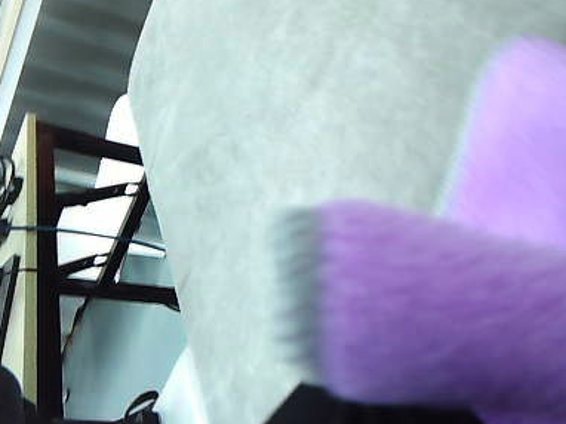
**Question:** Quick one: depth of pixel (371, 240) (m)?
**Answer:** 0.090 m from the camera.

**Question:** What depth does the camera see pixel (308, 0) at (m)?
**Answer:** That's 0.350 m.

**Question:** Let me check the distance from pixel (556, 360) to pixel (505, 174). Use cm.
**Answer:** Roughly 10.2 cm.

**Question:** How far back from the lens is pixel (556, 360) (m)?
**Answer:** Estimated at 0.086 m.

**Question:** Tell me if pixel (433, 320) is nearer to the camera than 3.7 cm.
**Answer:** No.

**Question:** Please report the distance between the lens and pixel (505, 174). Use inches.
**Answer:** I'd say 7.1 in.

